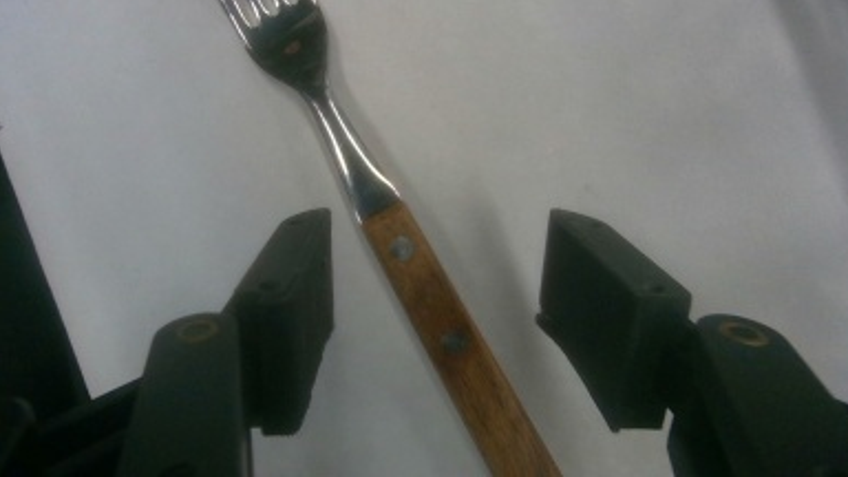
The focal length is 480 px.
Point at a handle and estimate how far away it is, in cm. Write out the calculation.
Location: (506, 438)
Edges: (434, 363), (480, 337)
Apparent span = sqrt((480 - 434)**2 + (363 - 337)**2) = 53 px
Physical span ~ 1.3 cm
Distance from the camera = focal length * physical span / apparent span = 480 * 1.3 / 53 = 11.8 cm
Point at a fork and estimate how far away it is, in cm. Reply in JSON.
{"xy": [272, 9], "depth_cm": 13.6}
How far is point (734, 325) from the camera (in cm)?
6.6
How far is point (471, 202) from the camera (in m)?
0.133
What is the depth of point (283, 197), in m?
0.136
